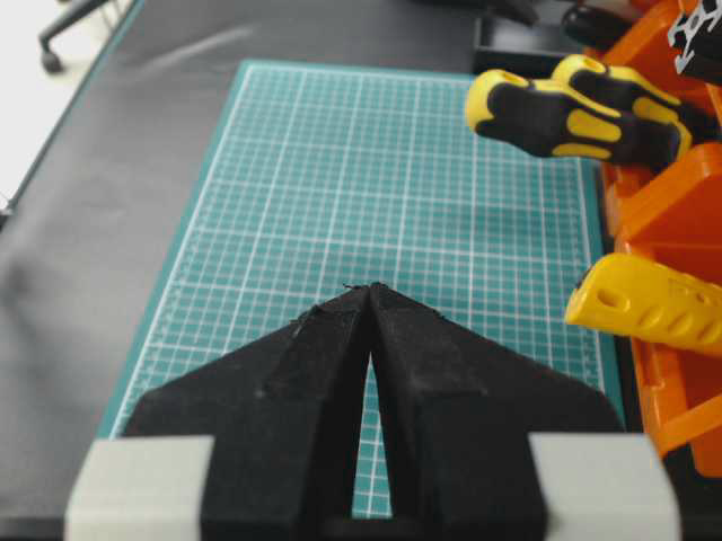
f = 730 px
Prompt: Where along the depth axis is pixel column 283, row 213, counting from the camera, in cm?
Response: approx. 49.8 centimetres

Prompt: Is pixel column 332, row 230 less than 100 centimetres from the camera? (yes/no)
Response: yes

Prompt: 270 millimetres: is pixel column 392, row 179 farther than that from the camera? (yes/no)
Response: yes

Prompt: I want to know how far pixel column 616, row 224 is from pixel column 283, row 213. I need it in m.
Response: approx. 0.253 metres

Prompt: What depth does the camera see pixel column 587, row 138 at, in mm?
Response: approx. 298 millimetres

